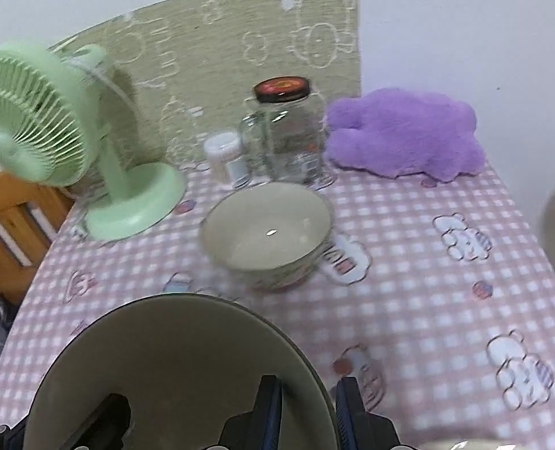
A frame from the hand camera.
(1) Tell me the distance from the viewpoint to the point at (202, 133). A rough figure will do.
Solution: 56 cm
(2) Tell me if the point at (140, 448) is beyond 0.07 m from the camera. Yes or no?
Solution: yes
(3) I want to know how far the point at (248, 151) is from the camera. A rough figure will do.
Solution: 47 cm
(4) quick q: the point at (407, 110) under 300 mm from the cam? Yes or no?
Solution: no
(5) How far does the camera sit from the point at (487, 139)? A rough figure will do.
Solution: 53 cm
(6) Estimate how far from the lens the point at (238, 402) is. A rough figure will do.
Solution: 13 cm
